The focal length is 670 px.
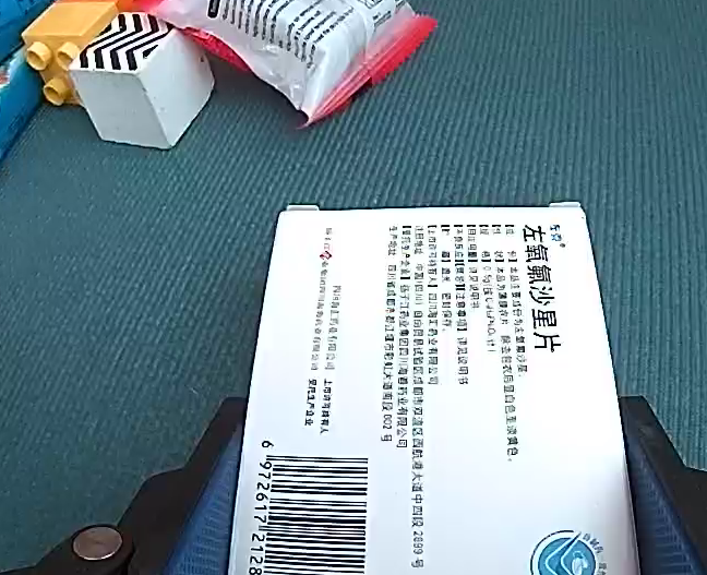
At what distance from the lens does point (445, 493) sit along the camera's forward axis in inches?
3.92

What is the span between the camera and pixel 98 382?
0.487 feet

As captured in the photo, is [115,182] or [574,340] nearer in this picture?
[574,340]

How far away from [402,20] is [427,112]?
0.117 feet

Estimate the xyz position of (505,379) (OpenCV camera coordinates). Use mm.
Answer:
(25, 16, 110)

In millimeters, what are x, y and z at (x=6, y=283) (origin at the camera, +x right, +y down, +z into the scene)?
(-99, 0, 173)

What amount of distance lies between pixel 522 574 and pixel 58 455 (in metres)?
0.10

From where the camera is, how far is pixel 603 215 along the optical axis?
153mm

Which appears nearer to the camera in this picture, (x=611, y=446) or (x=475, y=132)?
(x=611, y=446)

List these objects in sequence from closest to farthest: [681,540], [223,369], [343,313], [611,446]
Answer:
1. [681,540]
2. [611,446]
3. [343,313]
4. [223,369]

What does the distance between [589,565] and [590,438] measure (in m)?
0.02

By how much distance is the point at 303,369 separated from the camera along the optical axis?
0.12m

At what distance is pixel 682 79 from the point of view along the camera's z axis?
0.586ft

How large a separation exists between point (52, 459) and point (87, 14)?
0.14 m

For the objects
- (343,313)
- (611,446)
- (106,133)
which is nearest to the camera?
(611,446)

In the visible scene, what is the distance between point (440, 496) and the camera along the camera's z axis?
0.327 ft

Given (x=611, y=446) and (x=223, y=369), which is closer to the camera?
(x=611, y=446)

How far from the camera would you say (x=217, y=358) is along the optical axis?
0.483ft

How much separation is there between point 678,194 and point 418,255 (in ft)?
0.25

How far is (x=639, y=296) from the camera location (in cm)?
13.8

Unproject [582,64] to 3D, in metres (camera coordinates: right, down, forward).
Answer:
(0.069, -0.068, 0.189)

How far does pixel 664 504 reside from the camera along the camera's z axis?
0.08m
